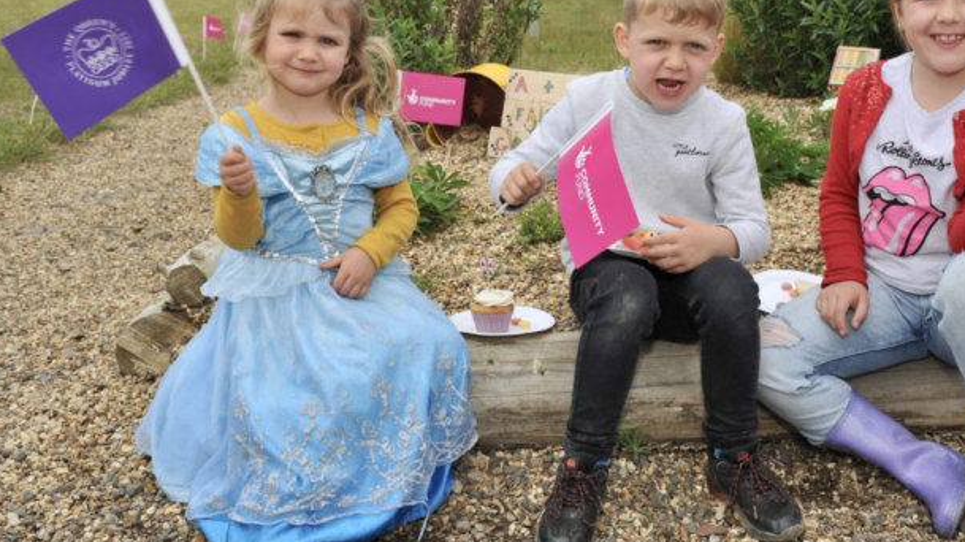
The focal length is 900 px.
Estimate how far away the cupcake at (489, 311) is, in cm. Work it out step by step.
Endpoints: (492, 289), (492, 334)
Physical size ≈ 12.9 cm
Size in pixels = 334 − 289 = 45 px
Distance = focal length × physical size ÷ size in pixels = 900 × 12.9 ÷ 45 = 258.0 cm
